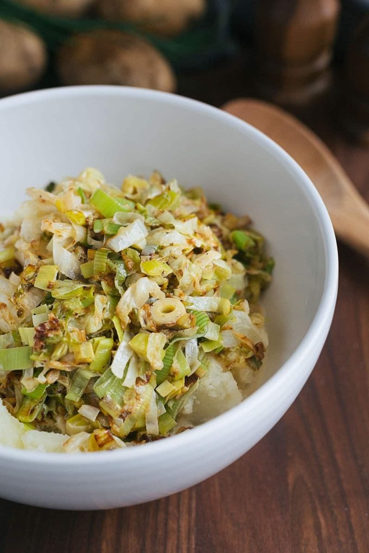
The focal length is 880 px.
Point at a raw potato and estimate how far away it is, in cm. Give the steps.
Location: (114, 62)
Edges: (58, 54), (171, 71)
Span in the image = √((171 − 58)² + (71 − 54)²) = 114 px
Actual span ≈ 8.8 cm
Distance = focal length × actual span ÷ span in the image = 880 × 8.8 ÷ 114 = 67.9 cm
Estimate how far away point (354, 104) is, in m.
0.666
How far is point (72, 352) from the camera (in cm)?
45.1
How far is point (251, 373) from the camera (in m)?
0.482
